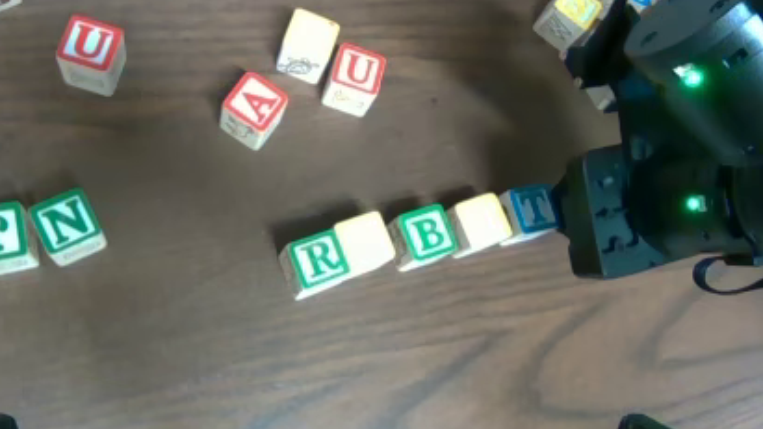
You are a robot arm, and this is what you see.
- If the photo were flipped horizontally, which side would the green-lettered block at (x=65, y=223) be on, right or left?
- Right
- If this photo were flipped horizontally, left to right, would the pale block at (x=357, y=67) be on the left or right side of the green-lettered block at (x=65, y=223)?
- Left
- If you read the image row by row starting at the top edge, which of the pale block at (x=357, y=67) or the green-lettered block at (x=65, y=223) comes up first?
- The pale block
